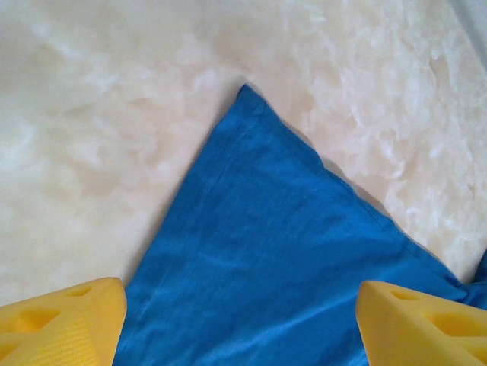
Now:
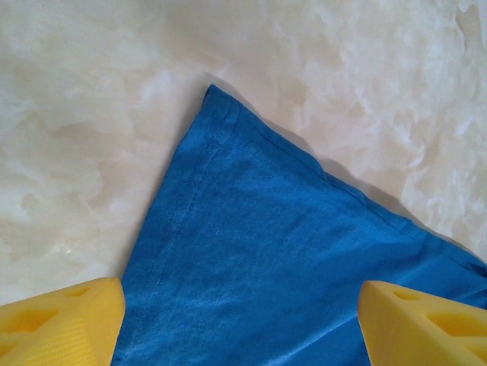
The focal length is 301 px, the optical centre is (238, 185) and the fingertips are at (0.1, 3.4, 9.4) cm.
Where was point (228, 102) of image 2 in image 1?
[256, 98]
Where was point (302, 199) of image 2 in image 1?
[305, 185]
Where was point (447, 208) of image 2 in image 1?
[423, 220]
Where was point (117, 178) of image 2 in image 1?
[167, 144]
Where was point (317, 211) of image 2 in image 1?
[317, 198]
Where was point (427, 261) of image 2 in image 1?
[405, 262]
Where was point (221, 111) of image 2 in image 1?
[250, 104]
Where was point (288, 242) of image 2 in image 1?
[291, 221]
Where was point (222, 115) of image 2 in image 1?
[251, 107]
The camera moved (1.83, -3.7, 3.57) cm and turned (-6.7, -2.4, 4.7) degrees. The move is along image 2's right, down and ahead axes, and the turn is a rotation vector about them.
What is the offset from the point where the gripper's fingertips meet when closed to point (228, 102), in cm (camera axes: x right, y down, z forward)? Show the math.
Match in image 1: (256, 98)
Lens distortion: small
With the camera's turn undone = (256, 98) rotated by (6.7, 2.4, -4.7) degrees = (261, 56)
Parallax in y = 56 - 102 = -46 px
Pixels from centre = 56 - 185 = -129 px
Depth = (focal length × move down - pixels from centre × move ahead) / parallax = (301 × (-3.7) - (-129) × 3.57) / (-46) = (-1113.7 - (-460.53)) / (-46) = -653.17 / (-46) = 14.2 cm
Right of the camera = (x - centre x) × depth / focal length = (228 - 238) × 14.2 / 301 = -0.5 cm
Down from the camera = (y - centre y) × depth / focal length = (102 - 185) × 14.2 / 301 = -3.9 cm
From the fingertips = (right, down, depth) - fingertips = (-0.5, -3.9, 14.2) - (0.1, 3.4, 9.4) = (-0.6, -7.3, 4.8) cm
Between the fingers? no
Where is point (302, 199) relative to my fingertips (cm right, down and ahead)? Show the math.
Match in image 1: (305, 185)
Lens distortion: small
With the camera's turn undone = (305, 185) rotated by (6.7, 2.4, -4.7) degrees = (317, 143)
Parallax in y = 143 - 199 = -56 px
Pixels from centre = 143 - 185 = -42 px
Depth = (focal length × move down - pixels from centre × move ahead) / parallax = (301 × (-3.7) - (-42) × 3.57) / (-56) = (-1113.7 - (-149.94)) / (-56) = -963.76 / (-56) = 17.2 cm
Right of the camera = (x - centre x) × depth / focal length = (302 - 238) × 17.2 / 301 = 3.7 cm
Down from the camera = (y - centre y) × depth / focal length = (199 - 185) × 17.2 / 301 = 0.8 cm
From the fingertips = (right, down, depth) - fingertips = (3.7, 0.8, 17.2) - (0.1, 3.4, 9.4) = (3.6, -2.6, 7.8) cm
Between the fingers? no
